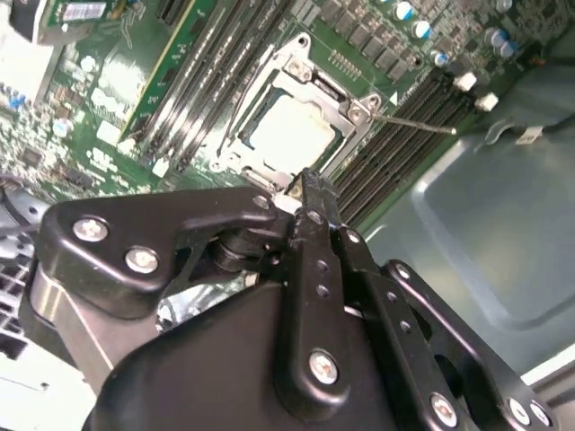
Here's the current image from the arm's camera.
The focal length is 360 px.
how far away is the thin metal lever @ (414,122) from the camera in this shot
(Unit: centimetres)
I'd say 22.1cm.
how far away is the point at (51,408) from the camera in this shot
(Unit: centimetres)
I'd say 24.1cm.
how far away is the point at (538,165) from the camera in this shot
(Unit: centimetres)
I'd say 17.9cm.
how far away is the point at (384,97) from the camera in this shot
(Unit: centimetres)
I'd say 21.9cm.
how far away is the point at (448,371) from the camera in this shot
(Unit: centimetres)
I'd say 9.6cm.
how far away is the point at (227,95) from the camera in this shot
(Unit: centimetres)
I'd say 21.4cm.
